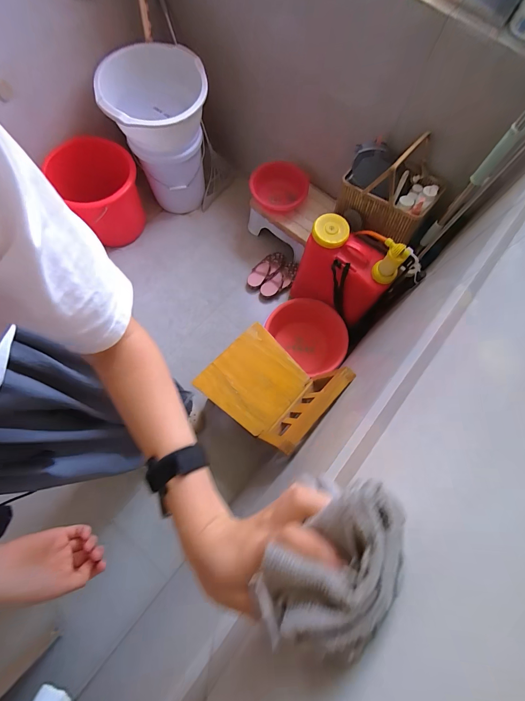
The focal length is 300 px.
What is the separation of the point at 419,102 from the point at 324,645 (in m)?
1.375

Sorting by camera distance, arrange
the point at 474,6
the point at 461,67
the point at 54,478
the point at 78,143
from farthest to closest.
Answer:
the point at 78,143
the point at 461,67
the point at 474,6
the point at 54,478

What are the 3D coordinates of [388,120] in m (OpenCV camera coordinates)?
(0.538, -0.984, 1.286)

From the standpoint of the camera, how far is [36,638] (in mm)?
1150

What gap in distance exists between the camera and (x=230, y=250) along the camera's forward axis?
154.8 cm

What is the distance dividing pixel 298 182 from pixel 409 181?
18.14 inches

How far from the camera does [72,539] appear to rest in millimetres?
394

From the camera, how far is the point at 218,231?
5.123ft

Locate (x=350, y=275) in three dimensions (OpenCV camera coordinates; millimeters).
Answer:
(314, -267, 1076)

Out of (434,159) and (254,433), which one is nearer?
(254,433)

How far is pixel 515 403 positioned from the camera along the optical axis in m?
0.906

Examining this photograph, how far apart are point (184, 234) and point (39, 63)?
2.609 ft

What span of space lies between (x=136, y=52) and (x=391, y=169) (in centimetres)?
108.1

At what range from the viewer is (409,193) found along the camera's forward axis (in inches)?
41.52

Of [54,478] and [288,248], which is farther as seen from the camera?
[288,248]

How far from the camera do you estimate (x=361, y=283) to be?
1.073 meters

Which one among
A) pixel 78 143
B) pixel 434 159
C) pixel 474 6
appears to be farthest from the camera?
pixel 78 143

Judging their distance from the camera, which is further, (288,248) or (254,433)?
(288,248)

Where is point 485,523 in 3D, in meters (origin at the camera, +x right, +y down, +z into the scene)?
(0.628, 0.486, 0.848)

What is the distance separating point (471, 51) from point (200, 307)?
3.976 feet

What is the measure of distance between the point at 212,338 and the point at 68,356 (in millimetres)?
855

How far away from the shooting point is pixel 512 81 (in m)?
0.816

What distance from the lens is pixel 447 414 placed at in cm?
100.2
